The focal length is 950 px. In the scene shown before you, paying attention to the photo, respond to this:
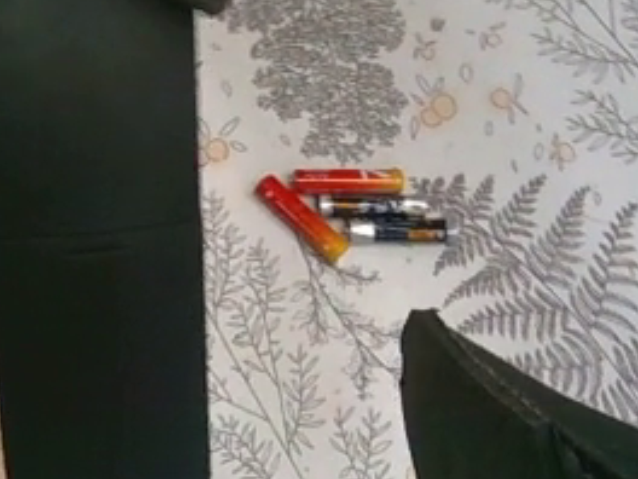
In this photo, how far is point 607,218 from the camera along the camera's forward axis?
40.2 cm

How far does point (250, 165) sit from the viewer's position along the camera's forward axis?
391 mm

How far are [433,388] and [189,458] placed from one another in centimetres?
5.3

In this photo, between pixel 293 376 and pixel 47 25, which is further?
pixel 293 376

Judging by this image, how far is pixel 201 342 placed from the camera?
166 mm

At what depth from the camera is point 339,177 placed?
38.4cm

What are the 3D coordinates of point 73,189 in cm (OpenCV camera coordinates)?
(-3.9, -0.8, 14.8)

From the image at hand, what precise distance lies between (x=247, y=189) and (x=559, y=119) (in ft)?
0.43

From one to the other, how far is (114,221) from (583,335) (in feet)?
0.91

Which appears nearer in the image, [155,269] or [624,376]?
[155,269]

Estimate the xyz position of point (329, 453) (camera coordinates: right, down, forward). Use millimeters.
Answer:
(3, 81, 368)

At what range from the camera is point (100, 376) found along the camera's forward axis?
6.26 inches

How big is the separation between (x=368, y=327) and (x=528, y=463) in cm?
27.6

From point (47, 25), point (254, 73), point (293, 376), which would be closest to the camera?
point (47, 25)

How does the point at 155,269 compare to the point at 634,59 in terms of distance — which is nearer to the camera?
the point at 155,269

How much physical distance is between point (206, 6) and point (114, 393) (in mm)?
67

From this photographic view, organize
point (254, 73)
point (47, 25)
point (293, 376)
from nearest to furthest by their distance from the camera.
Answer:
1. point (47, 25)
2. point (293, 376)
3. point (254, 73)

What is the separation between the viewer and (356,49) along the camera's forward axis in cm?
40.8

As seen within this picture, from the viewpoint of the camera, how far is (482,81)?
1.347 ft

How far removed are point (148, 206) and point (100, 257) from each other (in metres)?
0.01

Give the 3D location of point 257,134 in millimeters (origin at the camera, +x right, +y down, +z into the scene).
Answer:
(-26, -44, 394)

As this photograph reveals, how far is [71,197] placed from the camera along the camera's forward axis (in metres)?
0.15

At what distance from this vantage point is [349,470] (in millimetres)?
367
